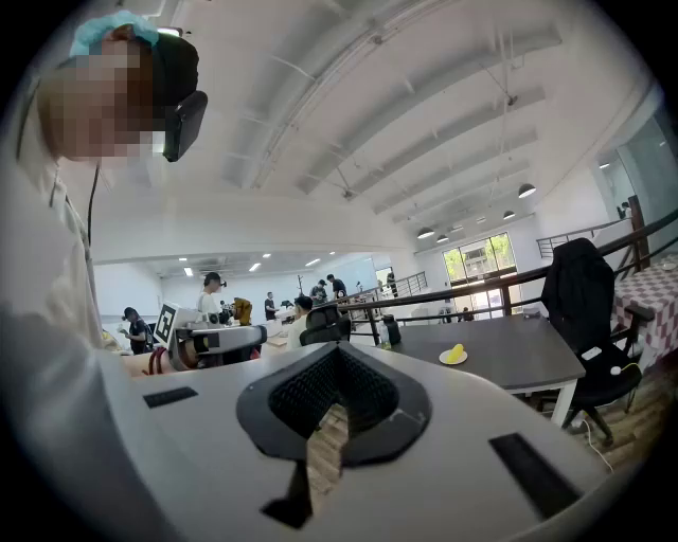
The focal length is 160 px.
**What distance separates the corn cob at (455, 353) from the camera (meters)? Format: JSON**
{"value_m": 0.72}

**Is pixel (403, 202) set back farther from the camera than pixel (217, 185)? Format: JSON**
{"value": true}

**Using depth, how far is the corn cob at (455, 353) from pixel (340, 224) (meters)? Format: JSON**
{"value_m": 3.69}

**Depth of pixel (225, 228) from the viewer (meters)? Format: JSON**
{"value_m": 2.31}

